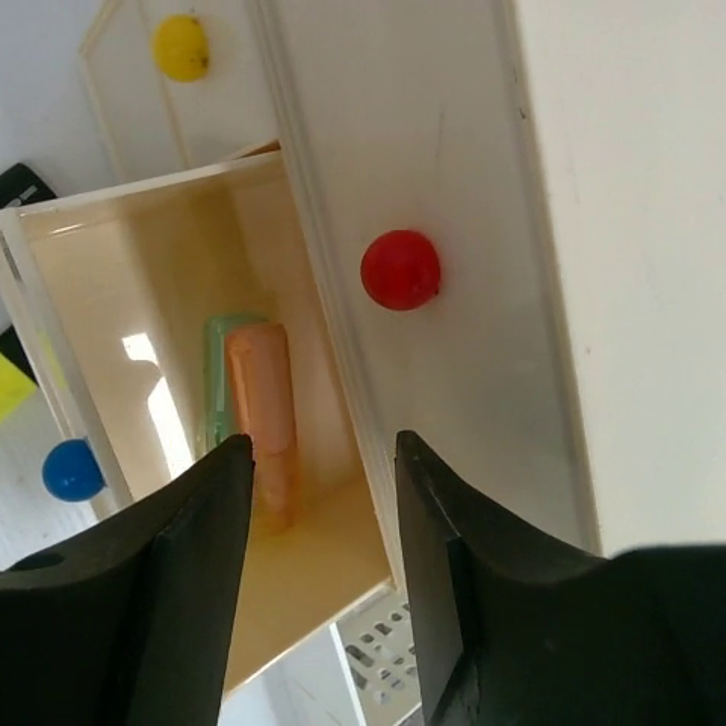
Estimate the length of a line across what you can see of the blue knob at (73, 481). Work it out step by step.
Actual span: about 1.9 cm
Opposite edges: (58, 445), (83, 502)
Span in the image = sqrt((83 - 58)^2 + (502 - 445)^2) = 62 px
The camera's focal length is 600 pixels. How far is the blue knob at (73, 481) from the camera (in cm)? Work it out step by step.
Distance = focal length * actual span / span in the image = 600 * 1.9 / 62 = 18.4 cm
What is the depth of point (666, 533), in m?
0.144
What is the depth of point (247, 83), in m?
0.173
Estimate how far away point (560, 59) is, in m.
0.108
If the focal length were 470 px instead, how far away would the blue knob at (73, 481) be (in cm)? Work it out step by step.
Distance = focal length * actual span / span in the image = 470 * 1.9 / 62 = 14.4 cm
